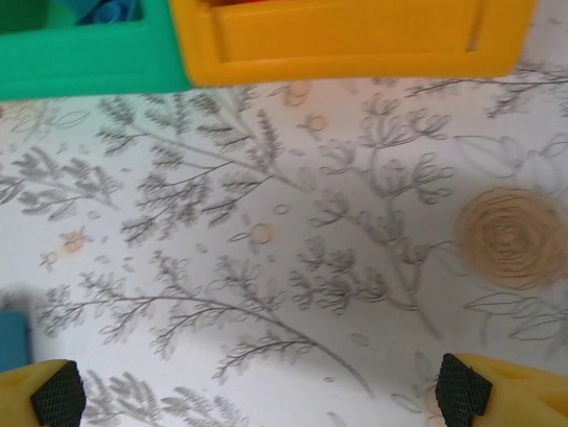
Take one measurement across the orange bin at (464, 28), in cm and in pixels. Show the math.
Real size ≈ 11.9 cm
Edge pixels: (177, 28), (527, 28)
Apparent size = 527 - 177 = 350 px
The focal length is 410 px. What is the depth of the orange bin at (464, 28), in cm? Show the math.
Depth = focal length * real size / apparent size = 410 * 11.9 / 350 = 13.9 cm
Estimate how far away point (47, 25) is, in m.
0.230
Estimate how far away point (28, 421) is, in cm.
7.4
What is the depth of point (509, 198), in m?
0.154
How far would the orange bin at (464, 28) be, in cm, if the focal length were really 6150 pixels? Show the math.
Depth = focal length * real size / apparent size = 6150 * 11.9 / 350 = 209.1 cm
